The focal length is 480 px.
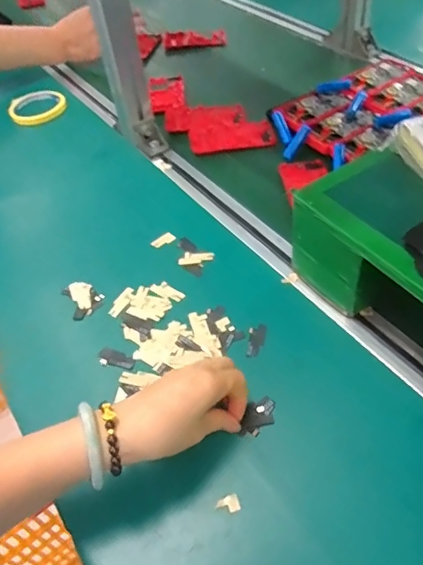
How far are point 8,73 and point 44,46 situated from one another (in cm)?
8.0

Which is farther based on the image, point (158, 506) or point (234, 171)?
point (234, 171)

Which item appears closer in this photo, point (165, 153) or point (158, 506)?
point (158, 506)

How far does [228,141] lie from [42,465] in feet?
1.72

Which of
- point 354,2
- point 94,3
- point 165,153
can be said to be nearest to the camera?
point 94,3

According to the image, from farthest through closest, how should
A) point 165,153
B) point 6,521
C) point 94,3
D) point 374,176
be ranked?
point 165,153 > point 94,3 > point 374,176 > point 6,521

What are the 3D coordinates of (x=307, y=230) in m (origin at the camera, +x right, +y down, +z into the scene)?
(0.091, -0.049, 0.457)

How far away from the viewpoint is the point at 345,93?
28.84 inches

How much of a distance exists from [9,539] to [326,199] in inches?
29.64

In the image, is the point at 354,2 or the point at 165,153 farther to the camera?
the point at 354,2

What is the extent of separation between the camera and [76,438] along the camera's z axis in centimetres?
32.9

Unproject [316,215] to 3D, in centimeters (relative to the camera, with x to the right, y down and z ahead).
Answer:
(9.6, -6.0, 43.7)

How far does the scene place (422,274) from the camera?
36.4cm

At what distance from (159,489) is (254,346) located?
0.16 m

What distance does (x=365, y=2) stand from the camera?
2.687 feet

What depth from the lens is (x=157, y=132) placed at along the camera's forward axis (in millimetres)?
707

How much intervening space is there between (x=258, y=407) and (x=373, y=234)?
179 millimetres

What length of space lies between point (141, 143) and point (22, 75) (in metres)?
0.35

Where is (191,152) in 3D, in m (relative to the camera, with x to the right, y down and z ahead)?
(-0.028, -0.187, 0.704)

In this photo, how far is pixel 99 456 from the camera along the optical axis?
0.33 meters

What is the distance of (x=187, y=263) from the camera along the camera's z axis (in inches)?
21.79

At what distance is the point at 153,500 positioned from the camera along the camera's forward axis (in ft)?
1.38

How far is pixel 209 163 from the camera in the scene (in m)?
0.71
